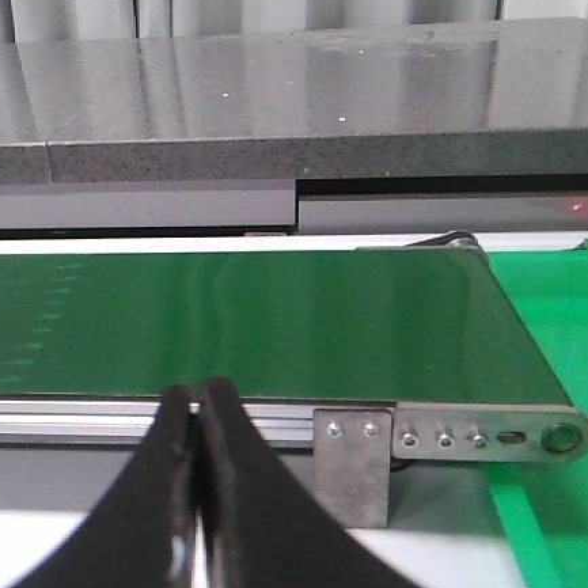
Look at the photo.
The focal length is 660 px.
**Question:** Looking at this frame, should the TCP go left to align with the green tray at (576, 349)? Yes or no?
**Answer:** no

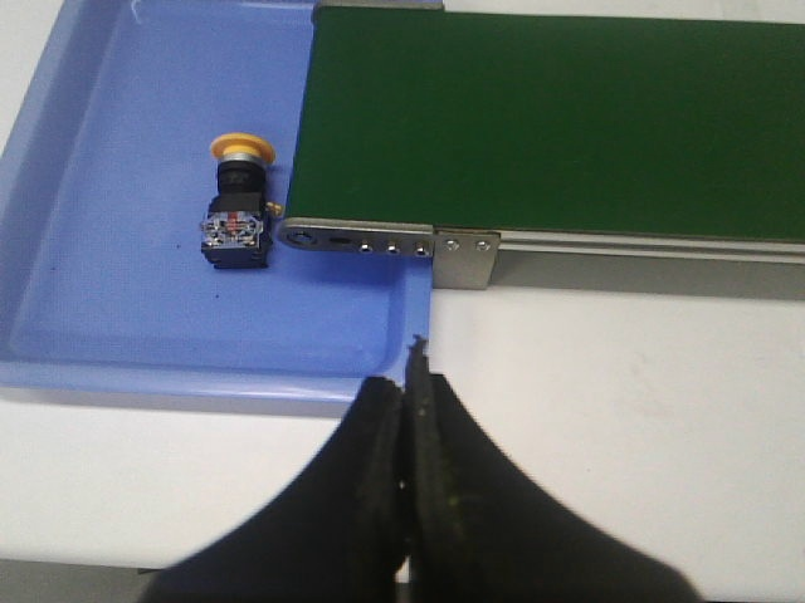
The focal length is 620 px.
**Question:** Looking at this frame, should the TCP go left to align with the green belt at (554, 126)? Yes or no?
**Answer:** no

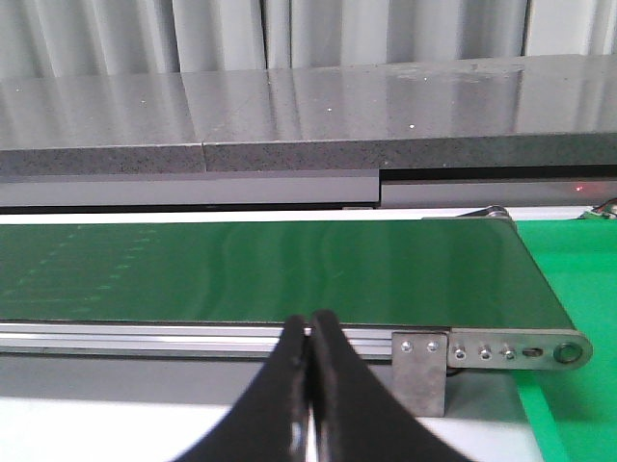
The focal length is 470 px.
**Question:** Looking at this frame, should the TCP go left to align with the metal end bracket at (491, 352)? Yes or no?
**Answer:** no

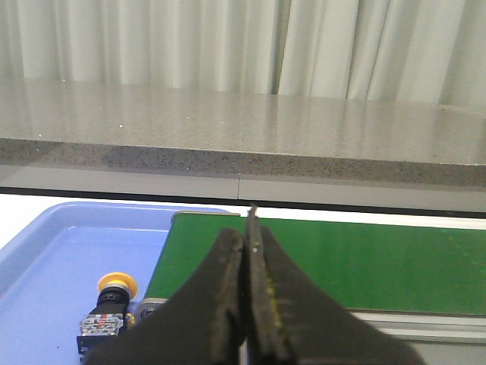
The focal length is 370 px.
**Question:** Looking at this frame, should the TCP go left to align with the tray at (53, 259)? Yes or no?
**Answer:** yes

